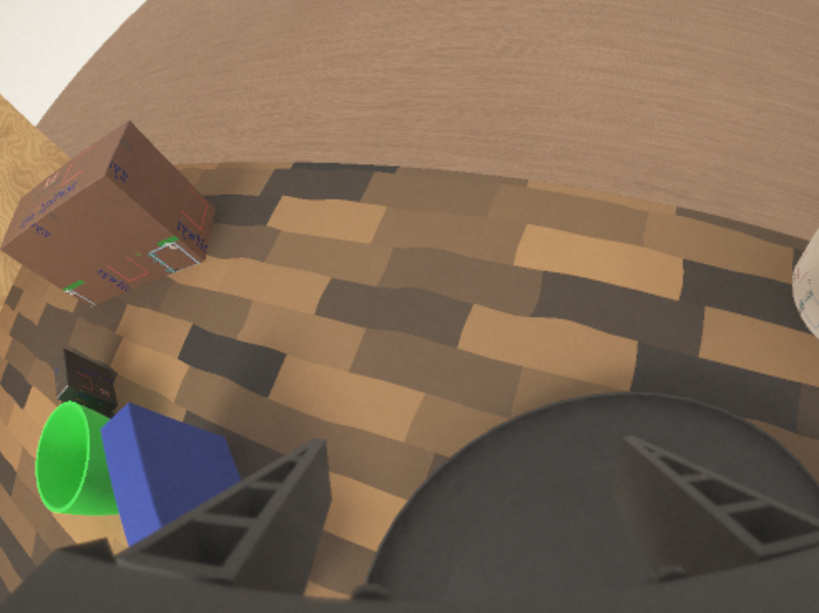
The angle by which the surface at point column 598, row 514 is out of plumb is 90°.
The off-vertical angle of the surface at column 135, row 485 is 90°.
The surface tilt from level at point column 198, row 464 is 90°.
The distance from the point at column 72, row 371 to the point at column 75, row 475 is 3.3 inches.
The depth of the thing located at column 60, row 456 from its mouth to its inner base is 1.9 inches.
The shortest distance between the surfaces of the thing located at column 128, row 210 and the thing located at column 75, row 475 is 4.9 inches.
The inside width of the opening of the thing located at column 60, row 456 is 2.9 inches.
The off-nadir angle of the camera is 32°.
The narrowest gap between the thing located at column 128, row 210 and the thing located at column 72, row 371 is 3.0 inches.
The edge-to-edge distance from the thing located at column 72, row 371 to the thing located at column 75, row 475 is 0.4 inches.
